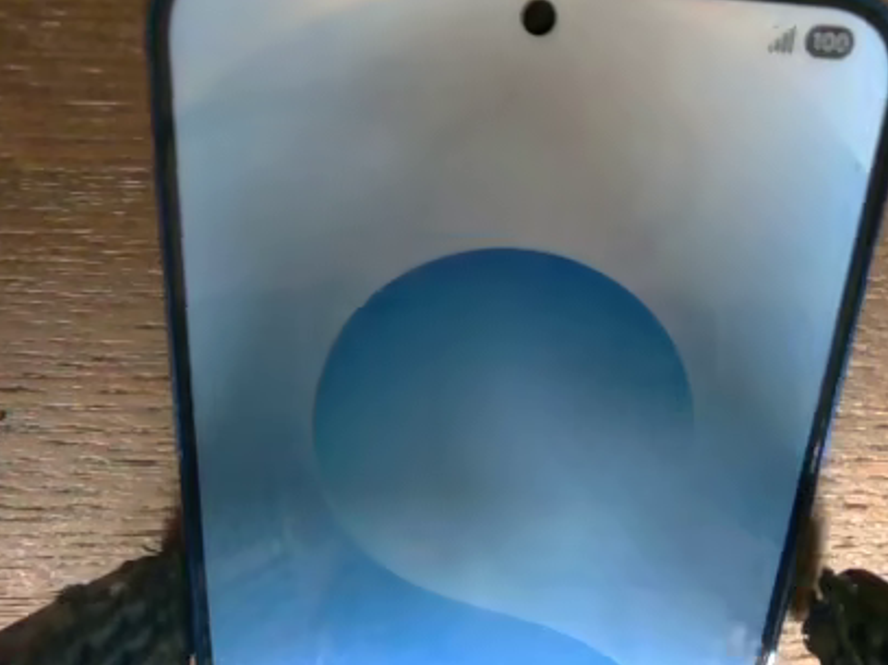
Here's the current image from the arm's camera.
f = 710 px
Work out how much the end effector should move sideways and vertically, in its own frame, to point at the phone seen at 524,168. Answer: 0.2 cm to the right, 5.7 cm up
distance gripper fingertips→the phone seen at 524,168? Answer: 5.7 cm
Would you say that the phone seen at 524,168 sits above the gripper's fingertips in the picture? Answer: yes
